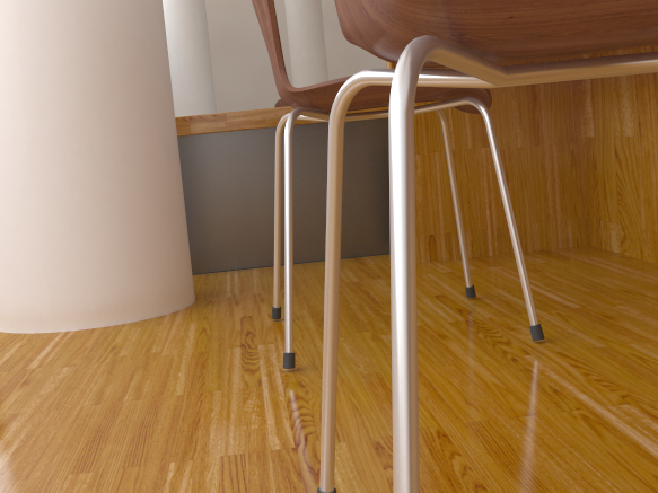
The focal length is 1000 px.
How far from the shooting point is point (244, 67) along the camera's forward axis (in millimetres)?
13286

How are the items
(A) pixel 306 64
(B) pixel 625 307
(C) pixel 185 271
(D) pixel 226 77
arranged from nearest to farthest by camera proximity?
(B) pixel 625 307 → (C) pixel 185 271 → (A) pixel 306 64 → (D) pixel 226 77

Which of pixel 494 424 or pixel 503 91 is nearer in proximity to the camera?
pixel 494 424

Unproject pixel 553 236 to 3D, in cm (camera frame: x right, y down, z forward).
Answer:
(54, -2, 243)

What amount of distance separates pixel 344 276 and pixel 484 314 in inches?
25.3

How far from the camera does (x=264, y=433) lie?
1.12 meters

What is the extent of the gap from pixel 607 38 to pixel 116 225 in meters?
1.49

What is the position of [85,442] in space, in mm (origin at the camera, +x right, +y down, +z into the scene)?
(-282, 227, 1155)

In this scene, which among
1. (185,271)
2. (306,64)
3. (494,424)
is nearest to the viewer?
(494,424)

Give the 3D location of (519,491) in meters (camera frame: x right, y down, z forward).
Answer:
(0.17, 0.21, 0.88)

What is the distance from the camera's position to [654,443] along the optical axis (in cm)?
97

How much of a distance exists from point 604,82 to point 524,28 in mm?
1826

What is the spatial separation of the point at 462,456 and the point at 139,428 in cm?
41

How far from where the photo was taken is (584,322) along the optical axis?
5.12 ft

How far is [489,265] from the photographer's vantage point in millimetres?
2262

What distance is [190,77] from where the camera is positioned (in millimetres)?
8896

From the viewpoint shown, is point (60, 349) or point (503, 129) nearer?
point (60, 349)

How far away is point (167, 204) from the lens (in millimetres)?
2021

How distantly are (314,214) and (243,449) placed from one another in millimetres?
1579

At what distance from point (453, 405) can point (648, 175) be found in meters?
1.08

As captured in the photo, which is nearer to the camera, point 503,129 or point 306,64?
point 503,129

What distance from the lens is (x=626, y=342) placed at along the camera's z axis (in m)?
1.40

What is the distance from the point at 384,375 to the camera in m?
1.34
